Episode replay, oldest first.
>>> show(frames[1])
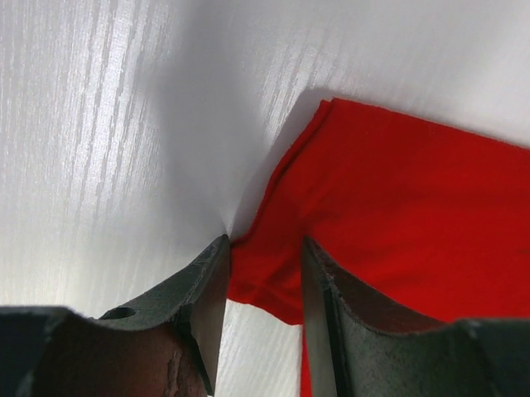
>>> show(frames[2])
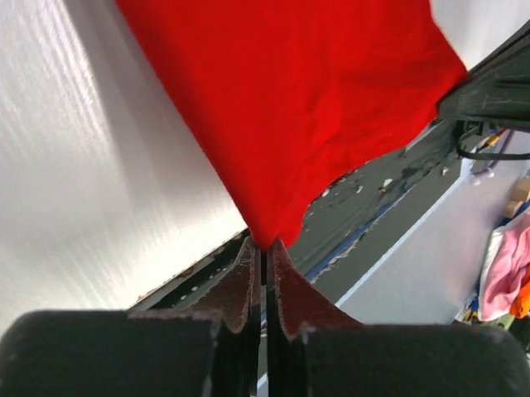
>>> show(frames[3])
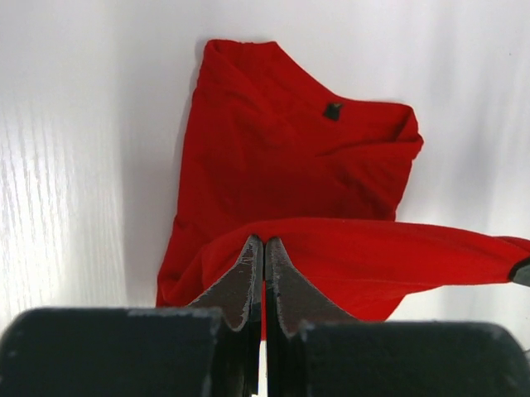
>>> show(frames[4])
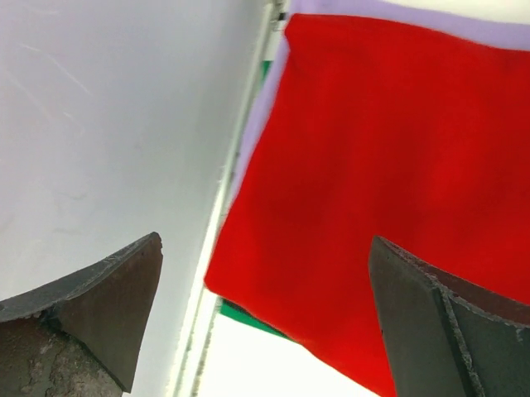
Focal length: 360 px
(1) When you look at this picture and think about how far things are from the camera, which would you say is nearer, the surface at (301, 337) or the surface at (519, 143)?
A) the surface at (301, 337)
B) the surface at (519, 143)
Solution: B) the surface at (519, 143)
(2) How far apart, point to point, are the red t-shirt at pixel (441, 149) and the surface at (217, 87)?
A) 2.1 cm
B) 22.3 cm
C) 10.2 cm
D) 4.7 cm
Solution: B) 22.3 cm
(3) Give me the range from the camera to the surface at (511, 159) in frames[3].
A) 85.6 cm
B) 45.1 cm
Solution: B) 45.1 cm
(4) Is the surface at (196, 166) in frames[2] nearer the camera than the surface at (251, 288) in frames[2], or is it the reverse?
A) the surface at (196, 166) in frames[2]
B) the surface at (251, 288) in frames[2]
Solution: B) the surface at (251, 288) in frames[2]
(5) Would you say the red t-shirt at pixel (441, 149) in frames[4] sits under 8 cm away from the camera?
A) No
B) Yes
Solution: A) No
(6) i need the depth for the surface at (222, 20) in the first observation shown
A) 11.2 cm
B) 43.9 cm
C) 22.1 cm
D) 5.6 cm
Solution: A) 11.2 cm
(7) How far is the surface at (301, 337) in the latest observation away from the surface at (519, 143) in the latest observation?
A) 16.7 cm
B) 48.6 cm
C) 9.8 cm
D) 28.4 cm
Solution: A) 16.7 cm
